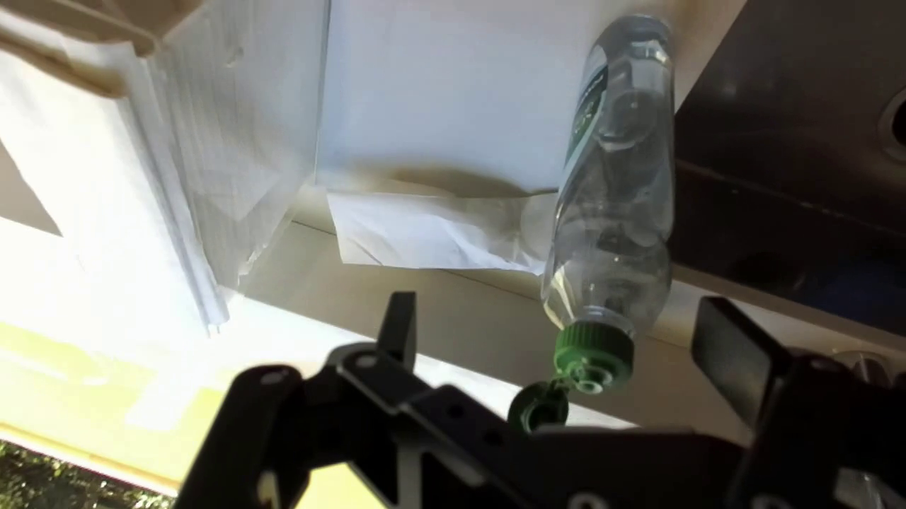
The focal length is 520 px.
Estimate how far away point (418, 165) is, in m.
0.448
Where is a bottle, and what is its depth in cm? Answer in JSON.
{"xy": [605, 287], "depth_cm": 21.0}
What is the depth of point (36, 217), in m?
0.490
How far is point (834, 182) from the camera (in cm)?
54.9
